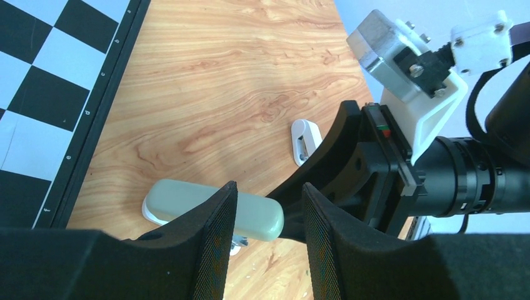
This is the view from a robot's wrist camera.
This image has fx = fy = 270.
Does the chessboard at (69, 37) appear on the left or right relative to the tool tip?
Left
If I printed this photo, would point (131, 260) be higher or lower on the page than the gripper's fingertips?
Lower
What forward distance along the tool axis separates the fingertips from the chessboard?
Roughly 4.2 inches
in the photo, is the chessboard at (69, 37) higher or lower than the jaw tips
Higher
